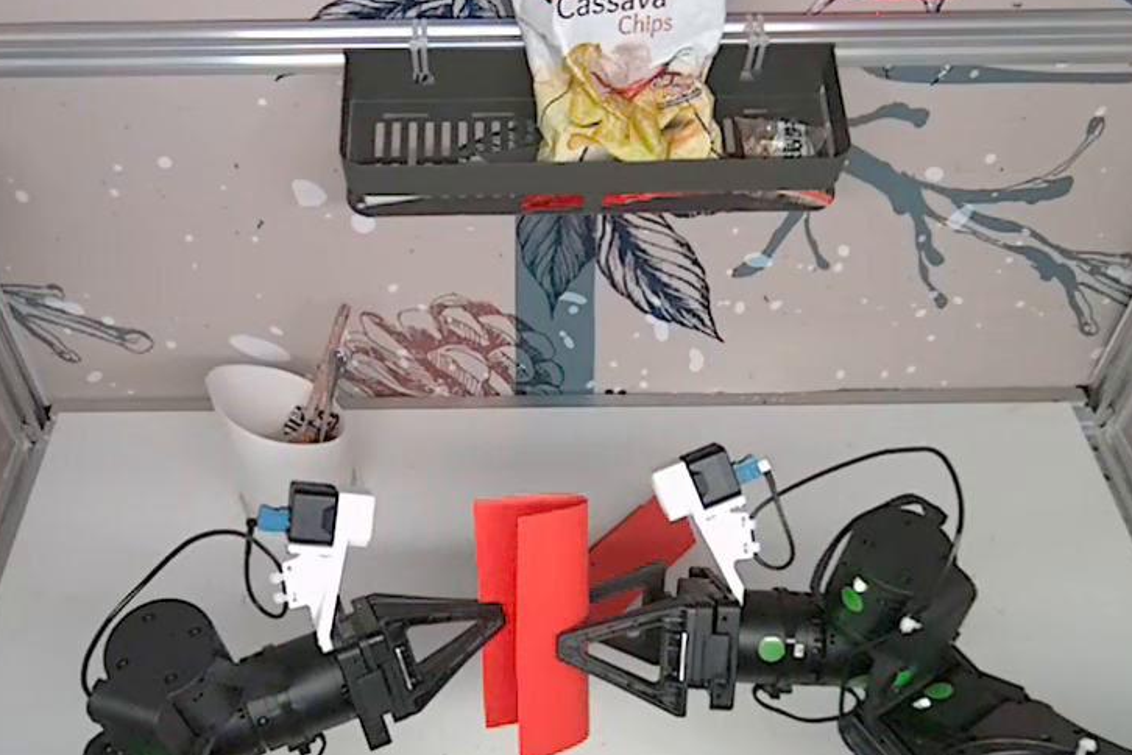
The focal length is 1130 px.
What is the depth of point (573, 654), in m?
0.64
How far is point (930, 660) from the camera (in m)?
0.65
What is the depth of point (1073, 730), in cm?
58.9
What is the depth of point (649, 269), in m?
1.19
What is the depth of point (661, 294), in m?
1.21
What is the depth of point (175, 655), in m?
0.57
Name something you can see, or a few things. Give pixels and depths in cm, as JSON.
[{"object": "wooden utensil in cup", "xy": [307, 423], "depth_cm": 111.1}]
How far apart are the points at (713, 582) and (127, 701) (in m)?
0.34
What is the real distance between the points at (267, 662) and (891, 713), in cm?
35.7
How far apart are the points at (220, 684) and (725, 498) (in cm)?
30.2
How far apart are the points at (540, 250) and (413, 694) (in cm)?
62.5
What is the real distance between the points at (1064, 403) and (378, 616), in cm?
93.1
